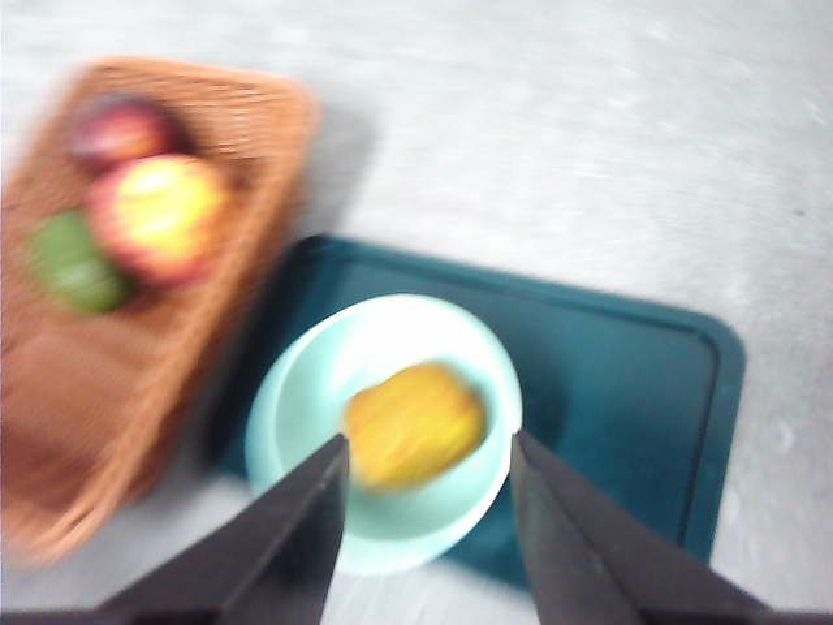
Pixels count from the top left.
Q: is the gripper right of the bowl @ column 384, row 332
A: yes
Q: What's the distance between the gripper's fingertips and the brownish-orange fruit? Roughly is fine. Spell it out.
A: fifteen centimetres
